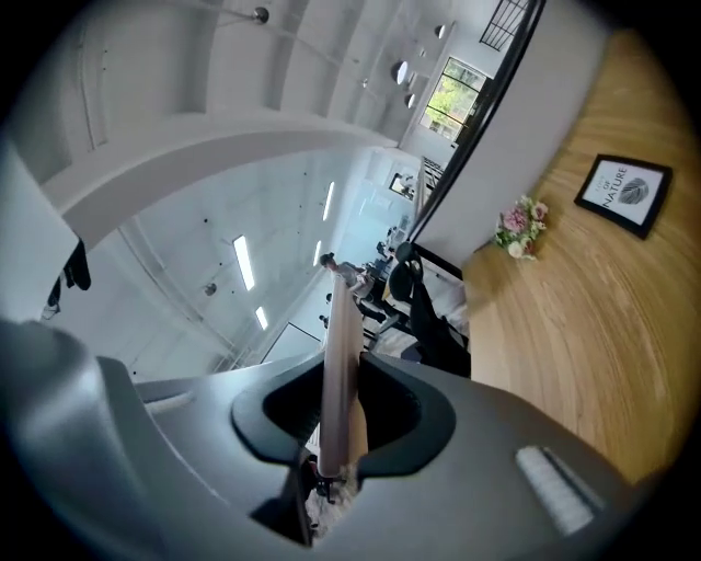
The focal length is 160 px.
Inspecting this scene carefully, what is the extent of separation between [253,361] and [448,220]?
5.791m

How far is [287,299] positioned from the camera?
18.100ft

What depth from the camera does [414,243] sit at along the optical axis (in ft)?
2.209

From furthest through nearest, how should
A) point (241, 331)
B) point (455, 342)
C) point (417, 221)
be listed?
point (241, 331) > point (455, 342) > point (417, 221)

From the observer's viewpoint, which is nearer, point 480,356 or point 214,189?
point 480,356

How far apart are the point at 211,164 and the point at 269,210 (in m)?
3.093

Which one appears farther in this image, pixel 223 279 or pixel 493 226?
pixel 223 279

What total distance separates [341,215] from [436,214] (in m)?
5.478

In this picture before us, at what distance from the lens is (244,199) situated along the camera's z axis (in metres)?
2.679

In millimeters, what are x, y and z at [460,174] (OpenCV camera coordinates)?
(355, -329, 425)

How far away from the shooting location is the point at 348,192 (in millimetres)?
5176

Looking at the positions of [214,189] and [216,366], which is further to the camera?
[216,366]

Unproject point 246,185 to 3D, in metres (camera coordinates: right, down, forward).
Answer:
(-1.922, -1.692, 2.552)

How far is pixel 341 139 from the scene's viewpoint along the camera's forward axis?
191.7 cm

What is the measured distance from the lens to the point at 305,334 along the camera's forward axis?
2.356 metres

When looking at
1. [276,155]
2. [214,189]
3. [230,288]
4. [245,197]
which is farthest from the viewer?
[230,288]

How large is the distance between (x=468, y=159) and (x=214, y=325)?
4.781 m

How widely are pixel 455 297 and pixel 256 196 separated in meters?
3.853

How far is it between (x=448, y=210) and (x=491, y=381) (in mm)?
535

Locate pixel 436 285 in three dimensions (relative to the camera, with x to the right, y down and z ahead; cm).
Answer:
(137.4, 14.0, 246.2)

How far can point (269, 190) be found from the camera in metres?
3.129

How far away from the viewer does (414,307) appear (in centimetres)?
66.6

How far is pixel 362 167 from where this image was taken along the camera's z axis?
4.663 m
